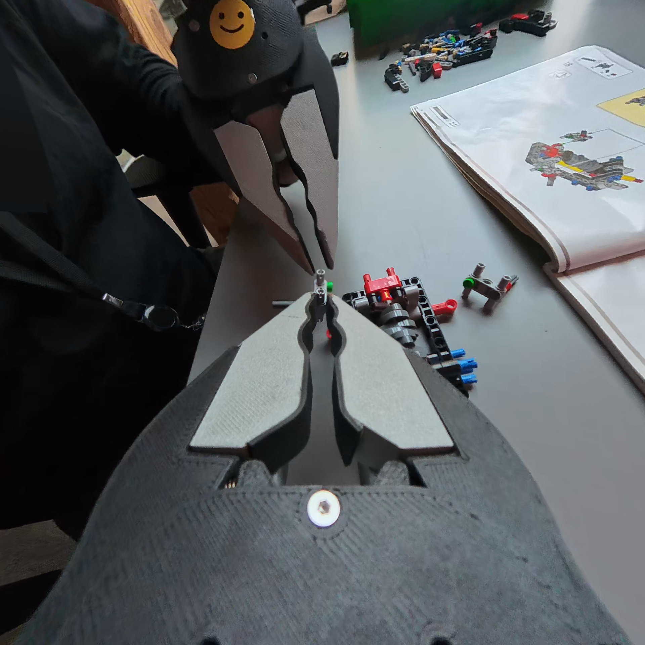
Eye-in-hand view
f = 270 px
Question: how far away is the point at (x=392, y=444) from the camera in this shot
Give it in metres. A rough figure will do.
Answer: 0.06 metres

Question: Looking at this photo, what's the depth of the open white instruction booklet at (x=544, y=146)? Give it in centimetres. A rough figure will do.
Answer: 23 centimetres

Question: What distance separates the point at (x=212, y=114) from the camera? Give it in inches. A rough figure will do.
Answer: 6 inches

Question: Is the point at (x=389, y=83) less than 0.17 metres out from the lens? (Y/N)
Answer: N

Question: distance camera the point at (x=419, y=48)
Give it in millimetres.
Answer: 380 millimetres

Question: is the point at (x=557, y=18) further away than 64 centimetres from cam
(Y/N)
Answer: N

